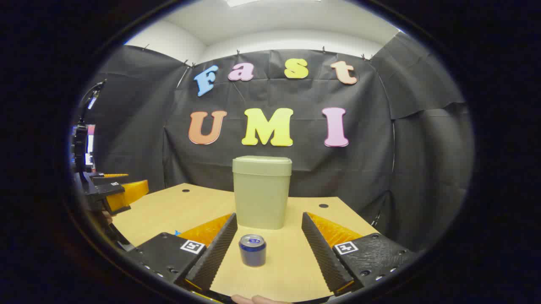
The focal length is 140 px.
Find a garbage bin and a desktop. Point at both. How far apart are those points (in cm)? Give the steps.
Garbage bin: pixel (262, 192), depth: about 43.4 cm
Desktop: pixel (177, 211), depth: about 47.5 cm
Difference across the image: about 45.0 cm
Depth difference = 47.5 - 43.4 = 4.1 cm
Straight-line distance = sqrt(difference across the image^2 + depth difference^2) = sqrt(45.0^2 + 4.1^2) = 45.2 cm
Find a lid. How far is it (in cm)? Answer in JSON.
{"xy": [262, 160], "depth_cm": 42.9}
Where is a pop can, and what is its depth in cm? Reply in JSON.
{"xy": [252, 250], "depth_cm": 21.5}
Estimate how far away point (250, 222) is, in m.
0.45
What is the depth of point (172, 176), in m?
0.91
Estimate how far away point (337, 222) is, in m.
0.48
